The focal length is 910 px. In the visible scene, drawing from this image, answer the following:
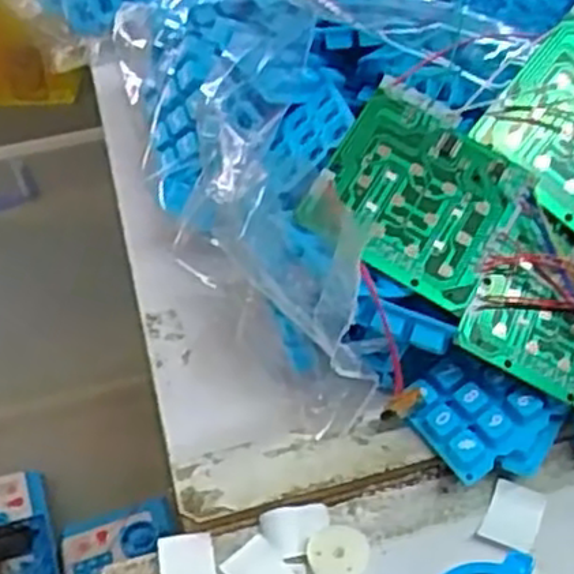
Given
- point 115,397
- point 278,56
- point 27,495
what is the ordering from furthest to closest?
point 115,397, point 27,495, point 278,56

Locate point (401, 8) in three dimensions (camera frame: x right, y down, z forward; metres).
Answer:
(0.050, -0.120, 0.399)

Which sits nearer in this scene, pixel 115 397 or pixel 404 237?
pixel 404 237

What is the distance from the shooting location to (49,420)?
1224mm

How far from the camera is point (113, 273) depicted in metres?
1.19

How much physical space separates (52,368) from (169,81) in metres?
0.86

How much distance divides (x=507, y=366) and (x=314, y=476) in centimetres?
8.6

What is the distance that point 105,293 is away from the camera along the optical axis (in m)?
1.20

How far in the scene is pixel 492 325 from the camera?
1.097 ft

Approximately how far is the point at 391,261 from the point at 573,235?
7.6cm

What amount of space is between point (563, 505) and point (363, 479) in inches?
3.12

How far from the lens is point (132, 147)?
49.5 centimetres

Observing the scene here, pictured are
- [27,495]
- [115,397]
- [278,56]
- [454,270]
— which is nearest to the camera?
[454,270]

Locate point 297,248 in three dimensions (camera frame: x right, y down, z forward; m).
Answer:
(0.004, -0.014, 0.333)

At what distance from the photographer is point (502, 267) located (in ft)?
1.11

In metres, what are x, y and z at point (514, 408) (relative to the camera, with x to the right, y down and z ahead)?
(0.087, 0.046, 0.340)

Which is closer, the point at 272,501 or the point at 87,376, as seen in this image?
the point at 272,501

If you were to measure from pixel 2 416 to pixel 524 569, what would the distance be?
3.387ft

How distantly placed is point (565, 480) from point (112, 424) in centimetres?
94.2

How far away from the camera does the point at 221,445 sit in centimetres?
36.4

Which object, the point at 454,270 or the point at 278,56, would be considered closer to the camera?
the point at 454,270

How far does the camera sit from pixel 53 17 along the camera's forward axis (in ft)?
1.83

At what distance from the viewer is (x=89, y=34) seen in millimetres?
557
